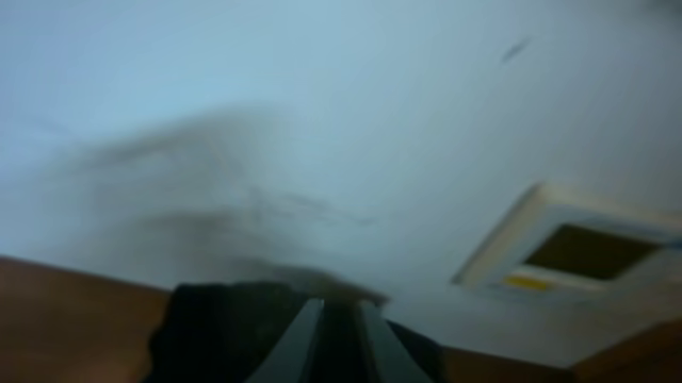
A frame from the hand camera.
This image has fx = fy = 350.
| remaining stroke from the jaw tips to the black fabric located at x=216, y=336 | 11 cm |
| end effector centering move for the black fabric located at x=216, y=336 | Left 9 cm; down 13 cm |
